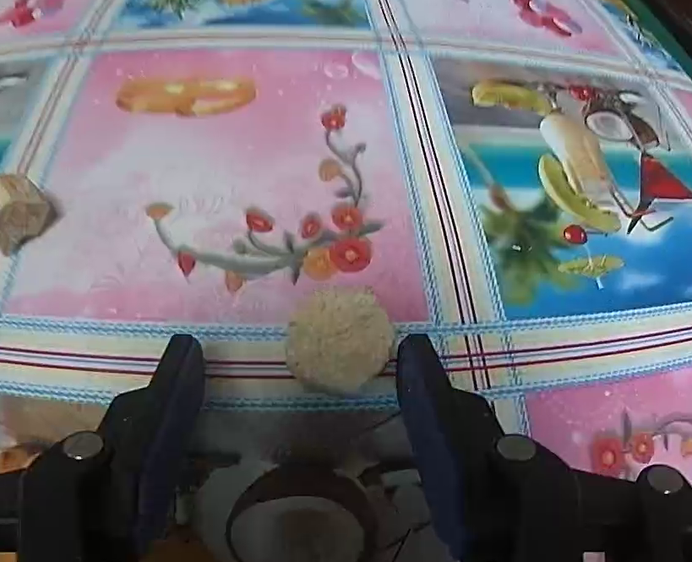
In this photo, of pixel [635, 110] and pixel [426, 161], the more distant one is pixel [635, 110].
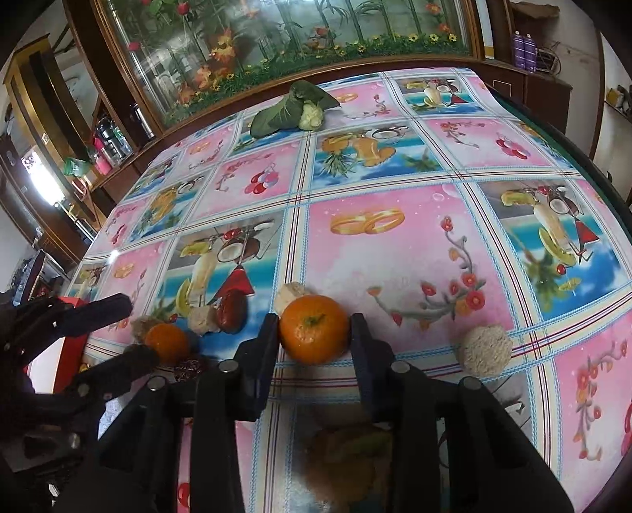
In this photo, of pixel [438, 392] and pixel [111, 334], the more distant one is pixel [111, 334].
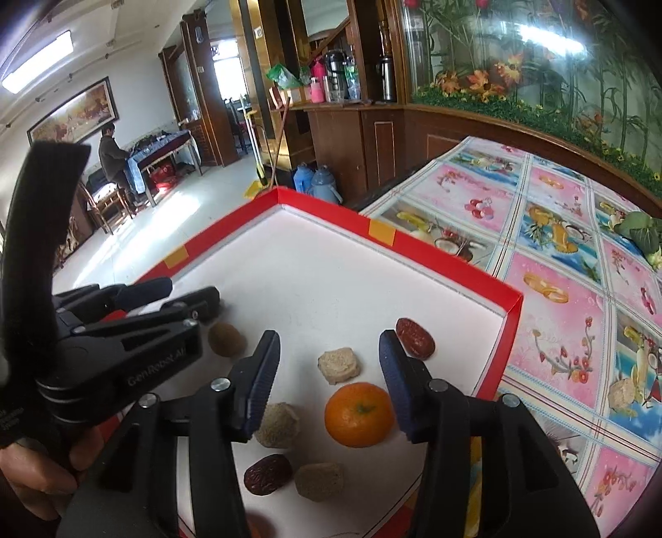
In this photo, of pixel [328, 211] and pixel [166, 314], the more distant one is pixel [328, 211].
